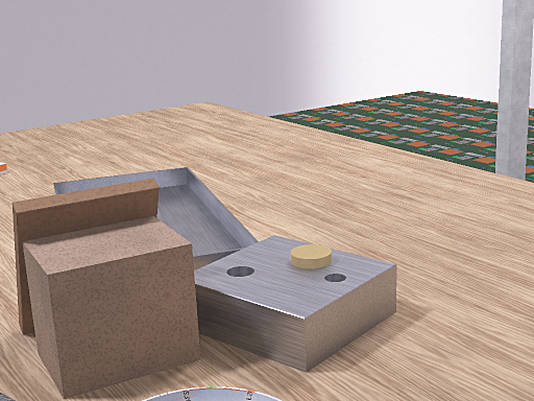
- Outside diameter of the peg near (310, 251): 0.03 metres
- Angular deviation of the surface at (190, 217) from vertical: 90°
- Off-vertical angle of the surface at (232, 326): 0°
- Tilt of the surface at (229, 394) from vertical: 19°
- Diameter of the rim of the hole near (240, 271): 0.02 metres
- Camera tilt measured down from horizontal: 17°
